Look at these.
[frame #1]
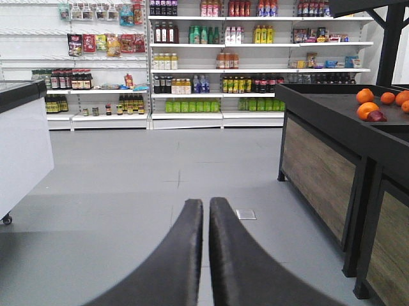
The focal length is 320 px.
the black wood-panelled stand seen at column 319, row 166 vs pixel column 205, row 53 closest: the black wood-panelled stand seen at column 319, row 166
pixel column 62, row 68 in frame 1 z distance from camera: 399 cm
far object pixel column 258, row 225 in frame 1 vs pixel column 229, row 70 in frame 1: pixel column 229, row 70 in frame 1
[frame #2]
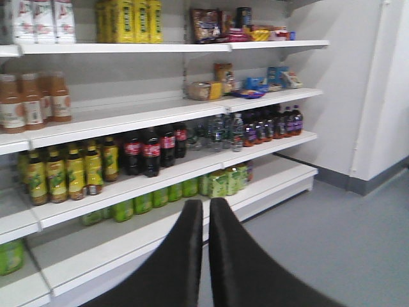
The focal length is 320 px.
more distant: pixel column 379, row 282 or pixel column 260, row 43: pixel column 260, row 43
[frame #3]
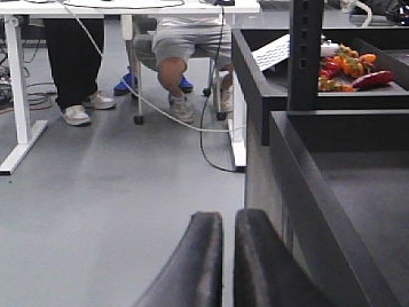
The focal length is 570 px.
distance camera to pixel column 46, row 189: 239 cm
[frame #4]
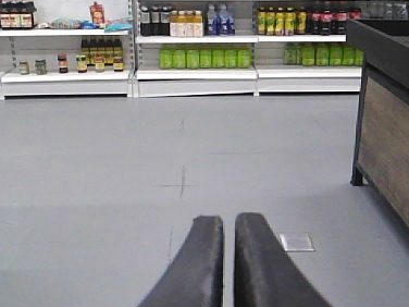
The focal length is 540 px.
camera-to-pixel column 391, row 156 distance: 197 cm
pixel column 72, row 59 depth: 412 cm
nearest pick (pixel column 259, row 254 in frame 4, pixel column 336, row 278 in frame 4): pixel column 259, row 254 in frame 4
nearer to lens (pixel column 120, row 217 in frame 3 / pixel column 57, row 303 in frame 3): pixel column 57, row 303 in frame 3
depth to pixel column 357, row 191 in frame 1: 133 cm
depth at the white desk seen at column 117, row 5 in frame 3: 241 cm
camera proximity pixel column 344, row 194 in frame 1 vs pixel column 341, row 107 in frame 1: pixel column 344, row 194 in frame 1
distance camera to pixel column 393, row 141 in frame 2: 215 cm
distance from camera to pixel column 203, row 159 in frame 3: 268 cm
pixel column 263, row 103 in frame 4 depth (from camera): 375 cm
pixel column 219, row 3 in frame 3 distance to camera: 240 cm
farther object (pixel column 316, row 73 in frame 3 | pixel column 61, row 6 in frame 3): pixel column 61, row 6 in frame 3
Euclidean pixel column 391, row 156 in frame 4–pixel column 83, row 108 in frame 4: 233 cm
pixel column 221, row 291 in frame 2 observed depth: 8 cm
